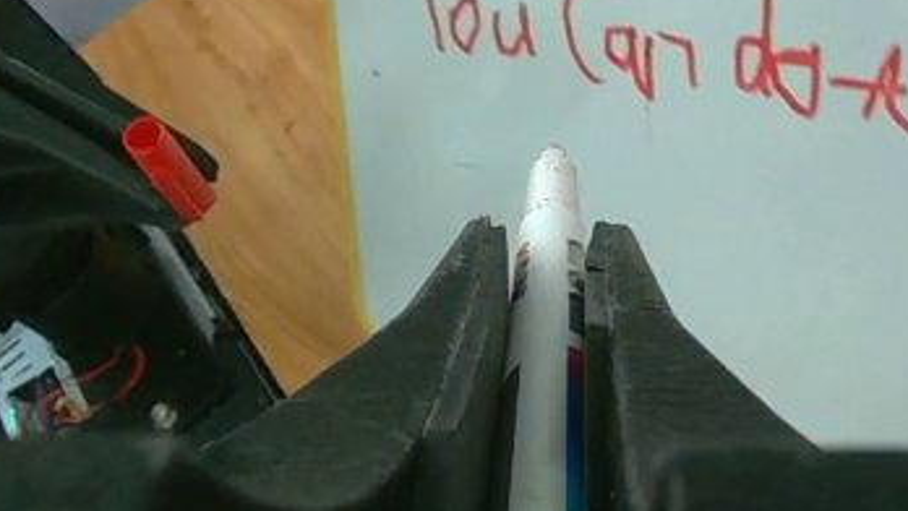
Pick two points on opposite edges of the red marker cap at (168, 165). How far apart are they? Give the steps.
Real size ≈ 3.2 cm
Edge pixels: (133, 122), (207, 213)
Size in the image = √((207 - 133)² + (213 - 122)²) = 117 px
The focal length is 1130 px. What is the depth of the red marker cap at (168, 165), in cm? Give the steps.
Depth = focal length × real size / size in the image = 1130 × 3.2 / 117 = 30.9 cm
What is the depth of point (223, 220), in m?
0.674
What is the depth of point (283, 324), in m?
0.613
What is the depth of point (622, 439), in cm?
7.8
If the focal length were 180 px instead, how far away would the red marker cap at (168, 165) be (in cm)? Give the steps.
Depth = focal length × real size / size in the image = 180 × 3.2 / 117 = 4.9 cm
